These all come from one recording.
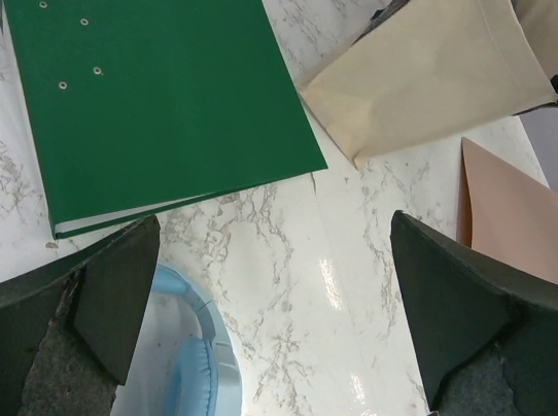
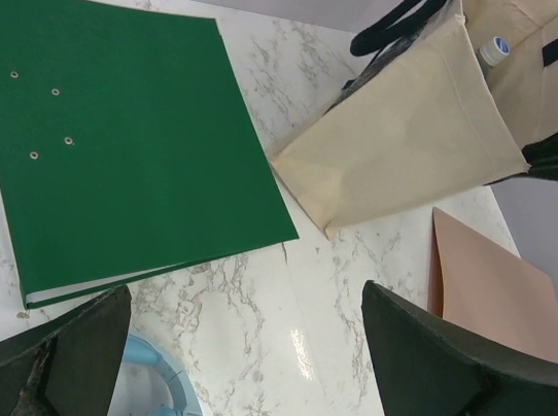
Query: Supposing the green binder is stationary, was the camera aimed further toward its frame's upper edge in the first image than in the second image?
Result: No
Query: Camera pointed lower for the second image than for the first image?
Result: No
